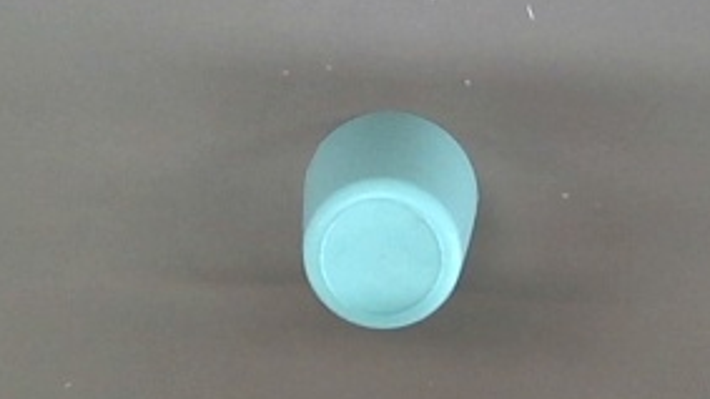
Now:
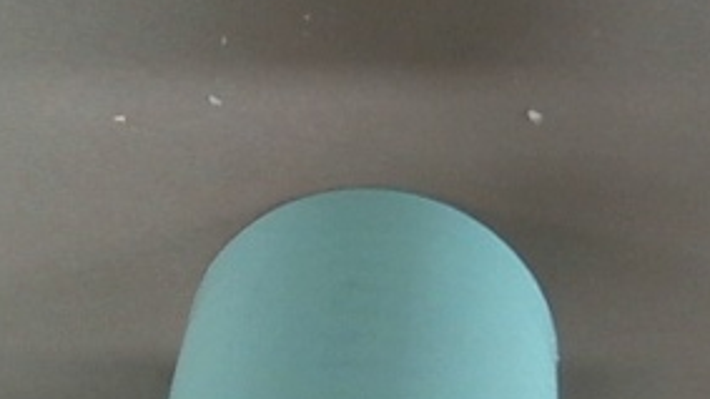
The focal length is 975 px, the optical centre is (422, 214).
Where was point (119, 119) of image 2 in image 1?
[286, 74]
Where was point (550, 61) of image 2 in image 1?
[475, 59]
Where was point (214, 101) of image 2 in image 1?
[329, 68]
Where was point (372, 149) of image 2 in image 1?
[396, 93]
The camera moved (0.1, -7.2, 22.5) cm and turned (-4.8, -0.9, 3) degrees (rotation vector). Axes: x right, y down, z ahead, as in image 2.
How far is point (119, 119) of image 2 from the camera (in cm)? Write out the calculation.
Match in image 1: (286, 74)
Lens distortion: small
Without the rotation = (286, 74) rotated by (4.8, 0.9, -3) degrees = (290, -3)
Parallax in x = 290 − 119 = 171 px
Pixels from centre = 290 − 422 = -132 px
Depth = (focal length × move right − pixels from centre × move ahead) ÷ parallax = (975 × 0.1 − (-132) × 22.5) ÷ 171 = (97.5 − (-2970)) ÷ 171 = 3067.5 ÷ 171 = 17.9 cm
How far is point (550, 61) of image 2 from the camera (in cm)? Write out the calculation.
Match in image 1: (475, 59)
Lens distortion: small
Without the rotation = (475, 59) rotated by (4.8, 0.9, -3) degrees = (481, -29)
Parallax in y = -29 − 61 = -90 px
Pixels from centre = -29 − 214 = -243 px
Depth = (focal length × move down − pixels from centre × move ahead) ÷ parallax = (975 × (-7.2) − (-243) × 22.5) ÷ (-90) = (-7020 − (-5467.5)) ÷ (-90) = -1552.5 ÷ (-90) = 17.2 cm
